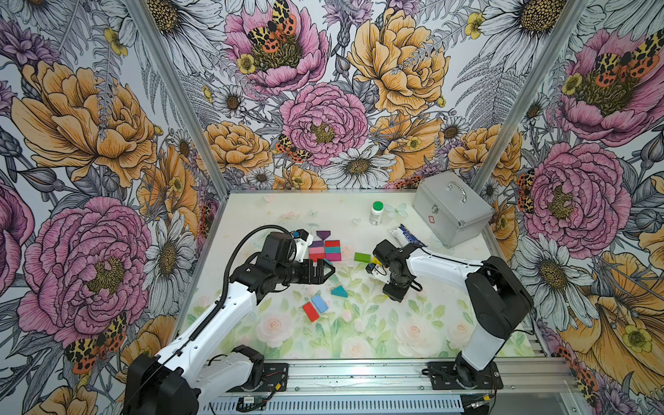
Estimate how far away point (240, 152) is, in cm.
111.0
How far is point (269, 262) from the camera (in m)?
0.61
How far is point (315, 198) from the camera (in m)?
1.24
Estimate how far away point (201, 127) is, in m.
1.02
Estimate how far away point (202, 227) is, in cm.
108.4
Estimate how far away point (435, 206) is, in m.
1.01
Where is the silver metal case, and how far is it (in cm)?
(440, 201), 99.2 cm
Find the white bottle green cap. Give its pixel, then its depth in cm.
(375, 217), 107.7 cm
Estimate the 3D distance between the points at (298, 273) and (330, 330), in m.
0.28
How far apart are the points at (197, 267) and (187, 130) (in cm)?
52.6
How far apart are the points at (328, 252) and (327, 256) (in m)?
0.01
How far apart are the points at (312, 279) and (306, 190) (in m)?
0.67
